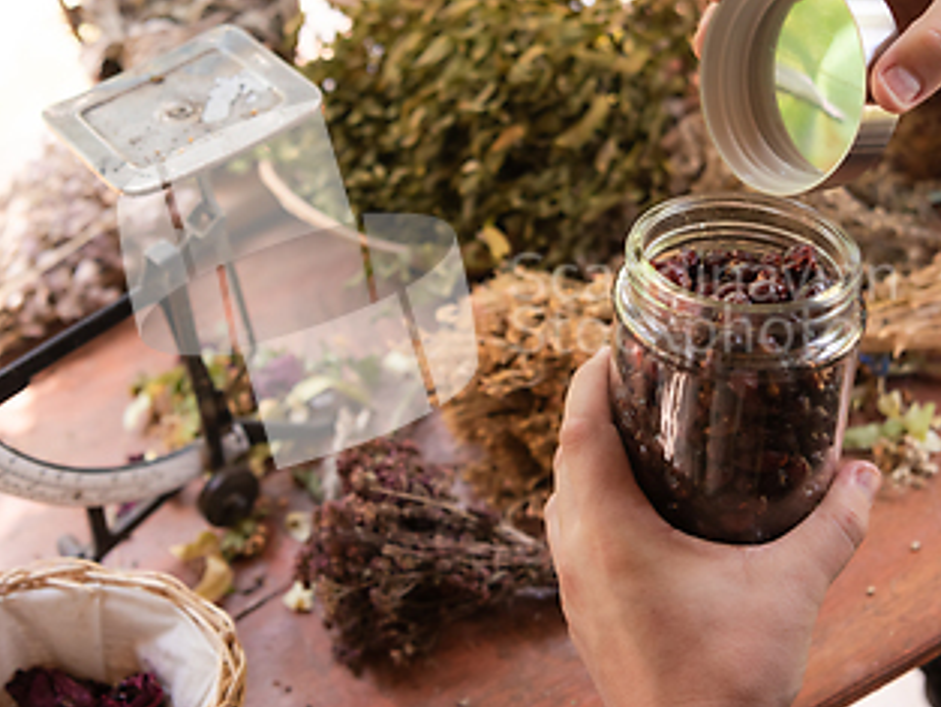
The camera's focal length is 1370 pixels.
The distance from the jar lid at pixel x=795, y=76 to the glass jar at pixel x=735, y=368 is 13.9 cm.
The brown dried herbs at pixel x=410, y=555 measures 11.2 cm across.
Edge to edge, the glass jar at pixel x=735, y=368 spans 8.1 cm.
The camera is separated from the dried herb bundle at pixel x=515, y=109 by 73.8 cm.
